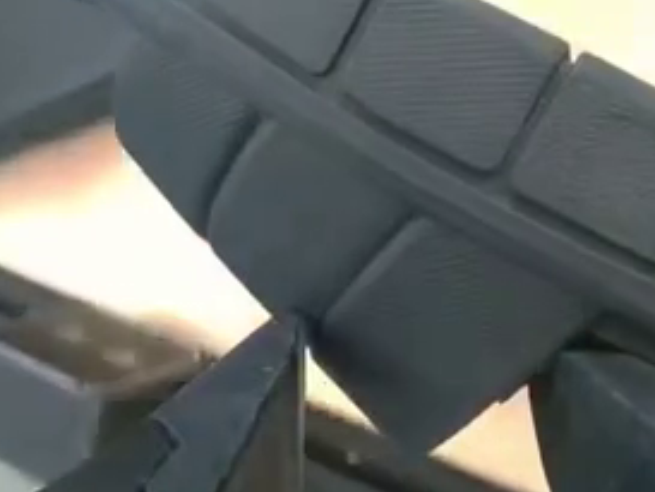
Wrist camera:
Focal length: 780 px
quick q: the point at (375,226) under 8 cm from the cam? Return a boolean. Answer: False
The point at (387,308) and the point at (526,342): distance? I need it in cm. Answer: 1.8 cm.
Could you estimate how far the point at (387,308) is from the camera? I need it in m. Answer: 0.101 m.
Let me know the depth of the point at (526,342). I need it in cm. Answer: 9.6 cm.
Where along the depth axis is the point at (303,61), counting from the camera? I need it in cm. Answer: 9.2 cm.
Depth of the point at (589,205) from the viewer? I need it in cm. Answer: 8.7 cm.
